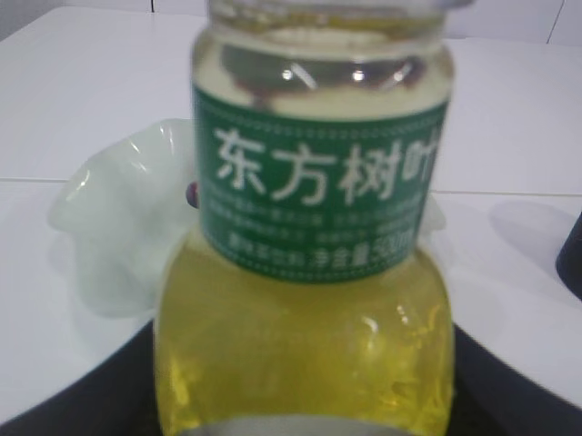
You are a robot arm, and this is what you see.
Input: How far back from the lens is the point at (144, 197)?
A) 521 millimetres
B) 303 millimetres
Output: B) 303 millimetres
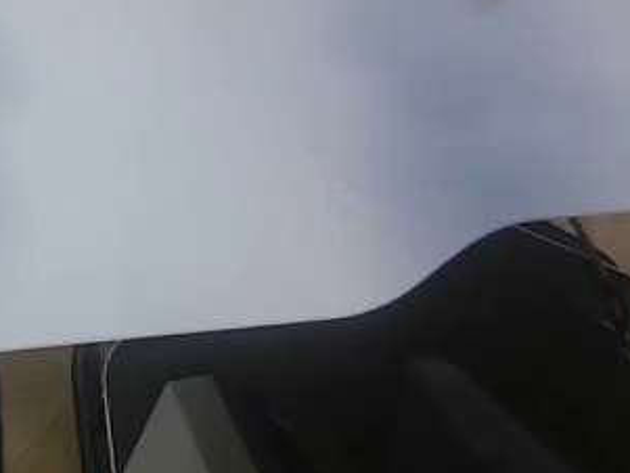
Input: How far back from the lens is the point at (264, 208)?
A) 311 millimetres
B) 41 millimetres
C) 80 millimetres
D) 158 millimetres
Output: A) 311 millimetres
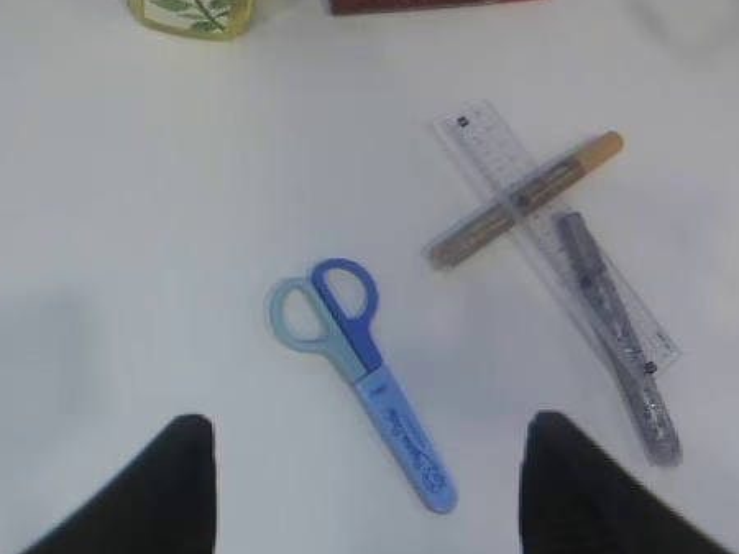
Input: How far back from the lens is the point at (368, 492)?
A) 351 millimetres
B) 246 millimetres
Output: A) 351 millimetres
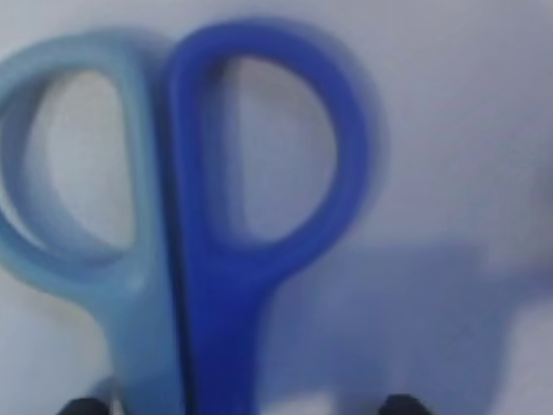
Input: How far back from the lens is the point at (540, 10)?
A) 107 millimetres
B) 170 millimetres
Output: A) 107 millimetres
